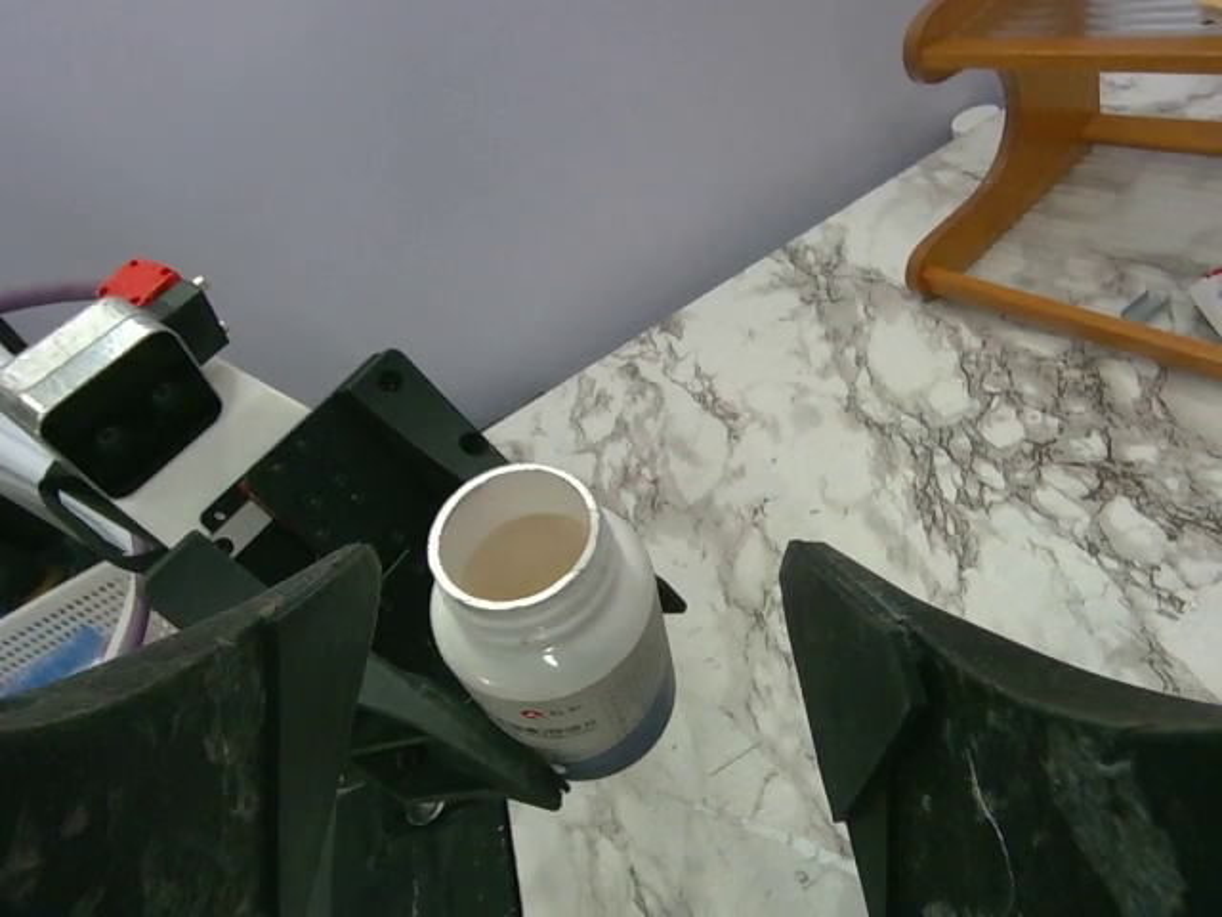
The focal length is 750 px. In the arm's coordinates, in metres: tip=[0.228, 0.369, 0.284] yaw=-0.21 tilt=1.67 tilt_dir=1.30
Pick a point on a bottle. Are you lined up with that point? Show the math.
Bottle: pixel (545, 606)
Going straight down, the gripper lands at: (593, 569)
Error right in the image ≈ -0.007 m
Error up in the image ≈ -0.012 m
Image right, in the arm's axes = (cos(yaw), sin(yaw)) = (cos(-0.21), sin(-0.21)) = (0.978, -0.208)
Image up, in the arm's axes = (-sin(yaw), cos(yaw)) = (0.208, 0.978)
Move = error right · image right + error up · image up = -0.007 · (0.978, -0.208) + (-0.012) · (0.208, 0.978) = (-0.009, -0.010) m
New position = tip + move = (0.228, 0.369) + (-0.009, -0.010) = (0.219, 0.359) m
Length of the move = √((-0.009)² + (-0.010)²) = 0.013 m
Lined up (within 0.02 m)? 0.013 < 0.02, so yes
